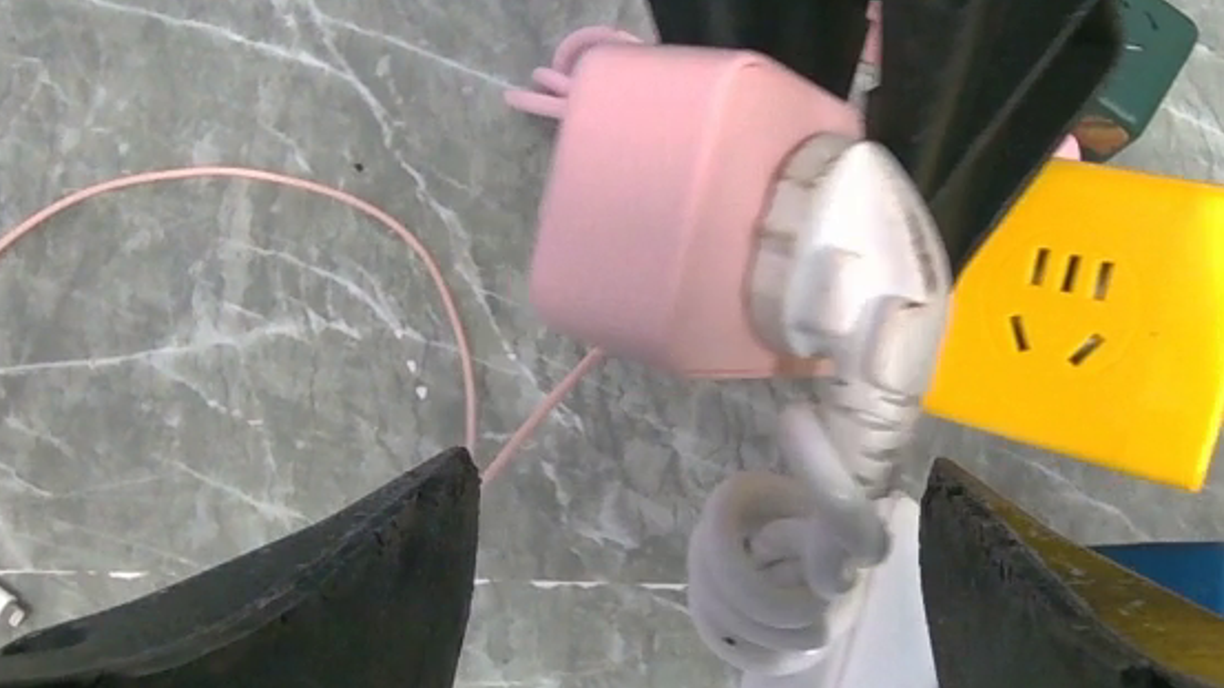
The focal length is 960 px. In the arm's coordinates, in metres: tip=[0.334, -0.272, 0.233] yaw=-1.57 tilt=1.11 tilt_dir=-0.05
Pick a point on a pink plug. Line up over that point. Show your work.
Pink plug: at (685, 118)
Going straight down, the gripper lands at: (656, 532)
Offset right in the image ≈ -0.005 m (measured in the arm's xy plane; from this camera angle, the point appears right of the landing spot)
Offset up in the image ≈ 0.040 m
Image right, in the arm's axes = (cos(yaw), sin(yaw)) = (cos(-1.57), sin(-1.57)) = (0.001, -1.000)
Image up, in the arm's axes = (-sin(yaw), cos(yaw)) = (1.000, 0.001)
Move = offset right × image right + offset up × image up = -0.005 × (0.001, -1.000) + 0.040 × (1.000, 0.001) = (0.040, 0.005) m
Target = tip + move = (0.334, -0.272) + (0.040, 0.005) = (0.374, -0.267) m
Length of the move = √(0.040² + 0.005²) = 0.040 m
Lined up before moving (within 0.02 m)? 0.040 ≥ 0.02, so no
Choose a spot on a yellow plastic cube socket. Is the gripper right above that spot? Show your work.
Yellow plastic cube socket: at (1116, 279)
Going straight down, the gripper lands at: (656, 532)
Offset right in the image ≈ 0.083 m
Offset up in the image ≈ 0.042 m
Image right, in the arm's axes = (cos(yaw), sin(yaw)) = (cos(-1.57), sin(-1.57)) = (0.001, -1.000)
Image up, in the arm's axes = (-sin(yaw), cos(yaw)) = (1.000, 0.001)
Move = offset right × image right + offset up × image up = 0.083 × (0.001, -1.000) + 0.042 × (1.000, 0.001) = (0.042, -0.083) m
Target = tip + move = (0.334, -0.272) + (0.042, -0.083) = (0.376, -0.355) m
Length of the move = √(0.042² + (-0.083)²) = 0.093 m
Lined up (within 0.02 m)? 0.093 ≥ 0.02, so no
